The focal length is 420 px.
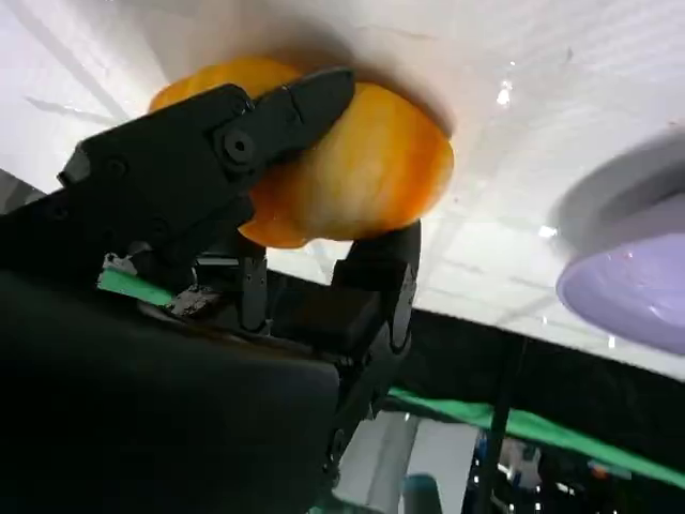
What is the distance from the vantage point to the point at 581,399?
693 mm

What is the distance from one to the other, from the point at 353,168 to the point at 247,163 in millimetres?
31

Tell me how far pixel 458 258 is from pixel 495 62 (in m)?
0.17

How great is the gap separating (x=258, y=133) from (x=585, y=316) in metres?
0.18

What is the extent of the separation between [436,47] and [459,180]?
0.07 metres

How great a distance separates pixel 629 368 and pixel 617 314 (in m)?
0.62

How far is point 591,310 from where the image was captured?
7.85 inches

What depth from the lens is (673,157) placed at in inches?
4.79

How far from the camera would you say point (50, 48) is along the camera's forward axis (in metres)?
0.17

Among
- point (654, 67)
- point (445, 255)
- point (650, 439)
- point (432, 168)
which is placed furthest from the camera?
point (650, 439)

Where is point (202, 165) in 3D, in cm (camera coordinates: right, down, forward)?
(-2.7, -1.9, 8.1)

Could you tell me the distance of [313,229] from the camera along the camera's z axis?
0.12 meters

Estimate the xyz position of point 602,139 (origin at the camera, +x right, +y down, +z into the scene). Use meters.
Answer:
(0.077, -0.036, 0.124)

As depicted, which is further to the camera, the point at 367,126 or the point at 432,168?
the point at 432,168

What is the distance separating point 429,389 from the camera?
2.440ft

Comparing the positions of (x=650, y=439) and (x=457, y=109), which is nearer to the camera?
(x=457, y=109)

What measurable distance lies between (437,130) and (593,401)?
733 millimetres

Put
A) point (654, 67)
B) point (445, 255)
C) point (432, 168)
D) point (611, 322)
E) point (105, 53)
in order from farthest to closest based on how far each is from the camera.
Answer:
1. point (445, 255)
2. point (611, 322)
3. point (105, 53)
4. point (432, 168)
5. point (654, 67)

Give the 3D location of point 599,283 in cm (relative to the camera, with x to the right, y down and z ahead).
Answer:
(11.6, 1.0, 18.7)

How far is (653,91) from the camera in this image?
0.10m

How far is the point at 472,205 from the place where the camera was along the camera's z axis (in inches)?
7.46

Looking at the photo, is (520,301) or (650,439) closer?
(520,301)

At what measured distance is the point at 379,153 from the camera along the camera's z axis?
109 millimetres
